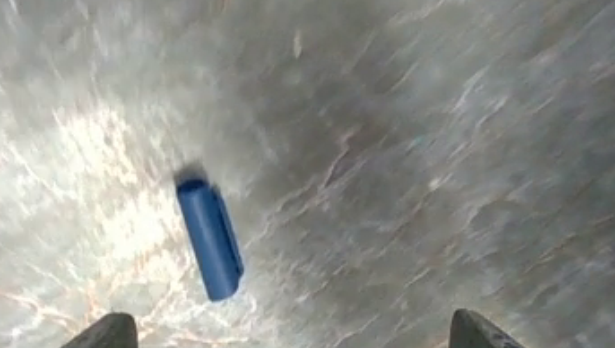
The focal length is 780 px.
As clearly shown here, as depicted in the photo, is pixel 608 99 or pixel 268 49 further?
pixel 608 99

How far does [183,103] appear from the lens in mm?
243

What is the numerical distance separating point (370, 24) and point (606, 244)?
137 millimetres

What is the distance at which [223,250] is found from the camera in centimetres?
26.0

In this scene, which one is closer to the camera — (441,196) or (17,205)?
(17,205)

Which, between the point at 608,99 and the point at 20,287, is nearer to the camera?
the point at 20,287

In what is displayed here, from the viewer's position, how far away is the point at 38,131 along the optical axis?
0.236 meters

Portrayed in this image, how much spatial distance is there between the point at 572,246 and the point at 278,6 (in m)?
0.150

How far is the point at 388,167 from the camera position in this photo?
269 mm

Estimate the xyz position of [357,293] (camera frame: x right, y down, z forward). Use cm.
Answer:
(1.8, 4.4, 28.6)

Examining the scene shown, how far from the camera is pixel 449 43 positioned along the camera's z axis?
257 millimetres

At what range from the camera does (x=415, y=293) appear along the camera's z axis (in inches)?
11.51

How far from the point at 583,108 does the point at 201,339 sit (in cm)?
16.0

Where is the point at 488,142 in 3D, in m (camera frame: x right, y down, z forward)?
(0.064, -0.011, 0.275)

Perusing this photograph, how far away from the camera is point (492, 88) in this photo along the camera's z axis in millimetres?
267

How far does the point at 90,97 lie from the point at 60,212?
0.039 metres

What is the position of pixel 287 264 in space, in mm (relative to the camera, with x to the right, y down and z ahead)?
(-7, 32, 274)

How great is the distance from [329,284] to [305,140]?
0.057 metres

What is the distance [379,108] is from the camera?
0.854ft

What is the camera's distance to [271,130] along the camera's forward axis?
25.4 cm
